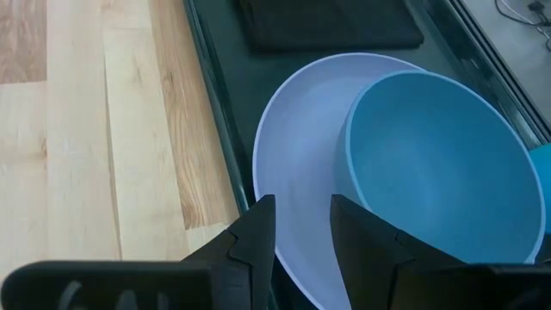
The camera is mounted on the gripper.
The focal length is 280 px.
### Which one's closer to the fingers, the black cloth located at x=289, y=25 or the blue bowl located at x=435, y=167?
The blue bowl.

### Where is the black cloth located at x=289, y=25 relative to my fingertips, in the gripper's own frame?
Right: 3 mm, up: 83 mm, forward: 250 mm.

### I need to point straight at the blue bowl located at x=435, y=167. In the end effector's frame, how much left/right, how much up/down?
Right: 138 mm, down: 46 mm.

